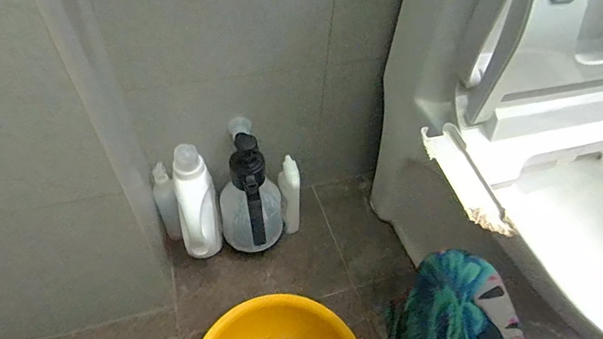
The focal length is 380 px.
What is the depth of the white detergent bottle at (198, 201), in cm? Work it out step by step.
Endpoints: (186, 143), (206, 258)
Physical size ≈ 25.0 cm
Size in the image = √((206 − 186)² + (258 − 143)²) = 117 px
Depth = focal length × physical size ÷ size in the image = 380 × 25.0 ÷ 117 = 81.2 cm
